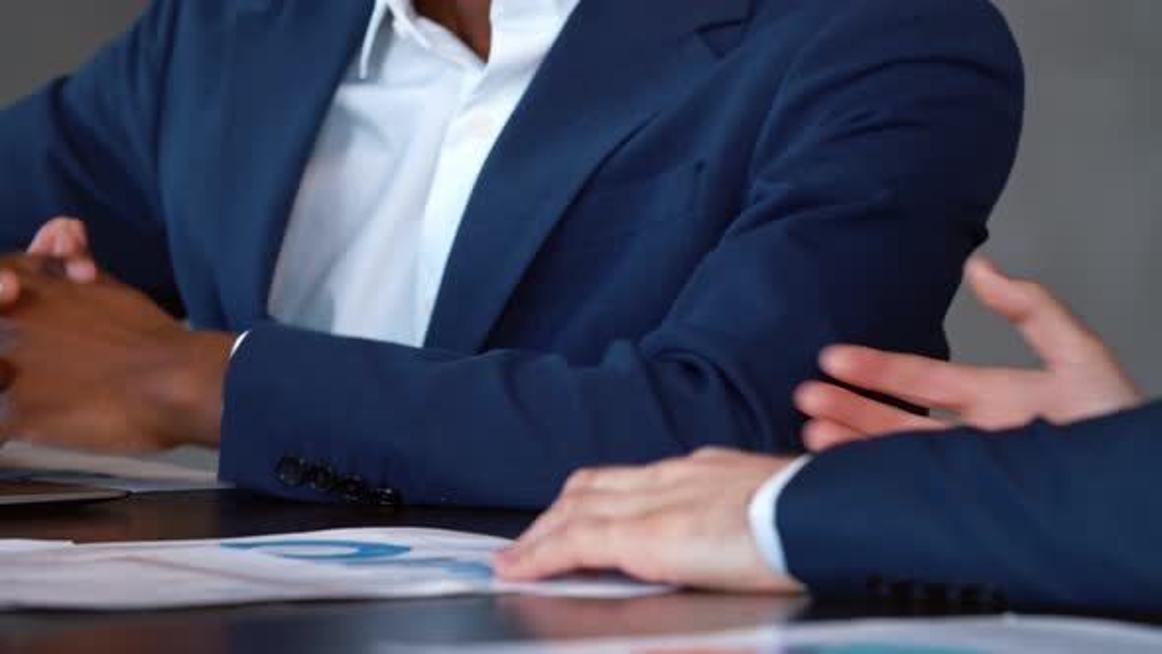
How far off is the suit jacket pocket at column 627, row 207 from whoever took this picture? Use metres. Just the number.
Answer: 1.673
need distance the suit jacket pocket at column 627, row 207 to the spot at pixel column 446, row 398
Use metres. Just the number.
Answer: 0.297
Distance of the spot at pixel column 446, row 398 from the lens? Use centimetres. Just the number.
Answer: 141.9
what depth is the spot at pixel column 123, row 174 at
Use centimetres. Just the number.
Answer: 205.6
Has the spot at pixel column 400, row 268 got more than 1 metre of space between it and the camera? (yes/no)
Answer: Yes.
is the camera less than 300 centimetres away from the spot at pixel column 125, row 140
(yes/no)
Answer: Yes.
